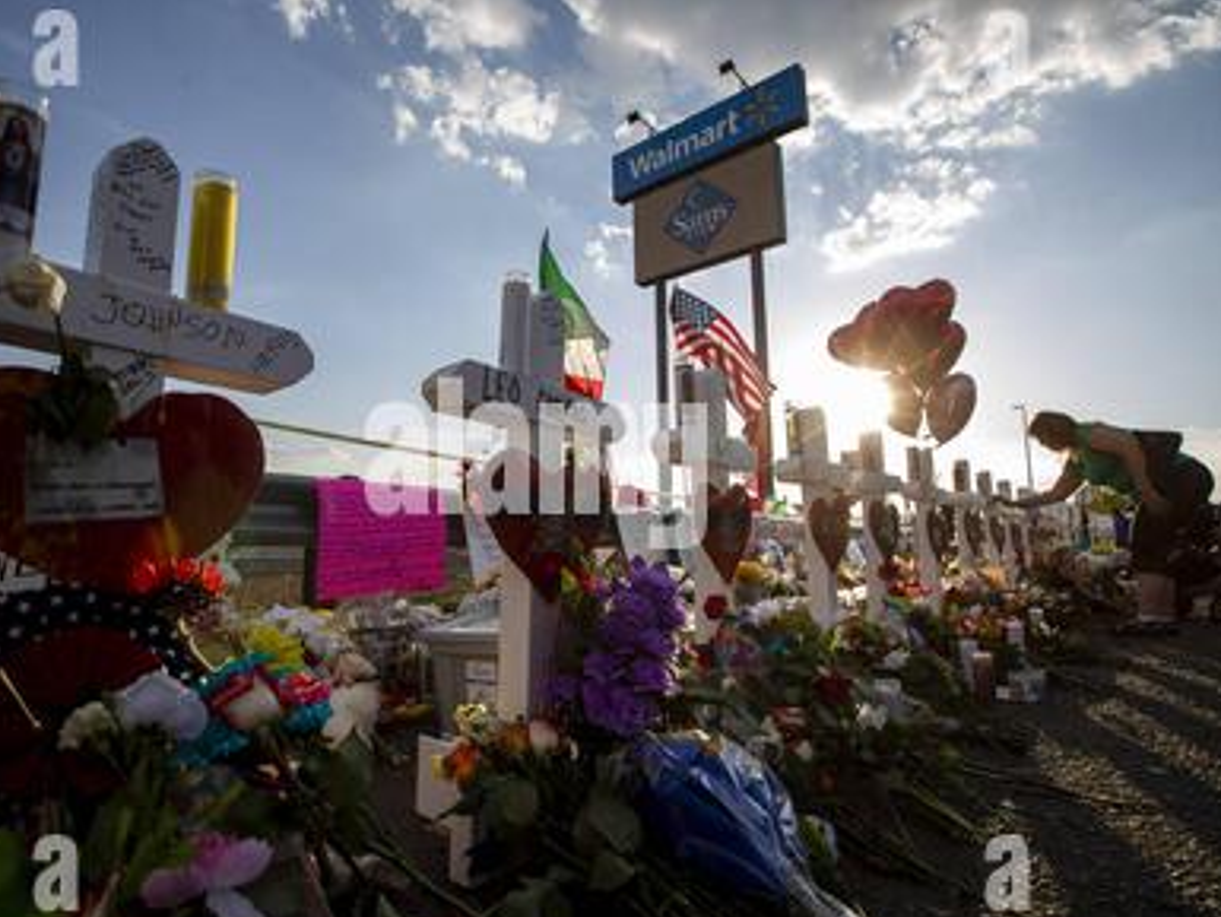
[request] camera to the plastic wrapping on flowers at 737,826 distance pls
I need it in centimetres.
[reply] The plastic wrapping on flowers at 737,826 has a depth from the camera of 105.8 centimetres.
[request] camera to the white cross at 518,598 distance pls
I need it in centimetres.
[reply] The white cross at 518,598 has a depth from the camera of 126.5 centimetres.
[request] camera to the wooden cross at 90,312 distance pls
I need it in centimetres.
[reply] The wooden cross at 90,312 has a depth from the camera of 104.6 centimetres.
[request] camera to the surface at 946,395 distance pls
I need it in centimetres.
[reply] The surface at 946,395 has a depth from the camera of 311.1 centimetres.
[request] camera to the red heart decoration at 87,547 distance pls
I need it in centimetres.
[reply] The red heart decoration at 87,547 has a depth from the camera of 94.5 centimetres.
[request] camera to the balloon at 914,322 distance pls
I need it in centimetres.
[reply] The balloon at 914,322 has a depth from the camera of 292.9 centimetres.
